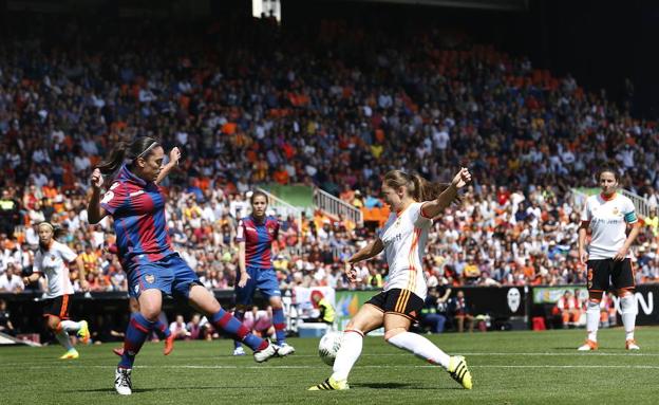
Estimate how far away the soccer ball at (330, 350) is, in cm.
1146.1
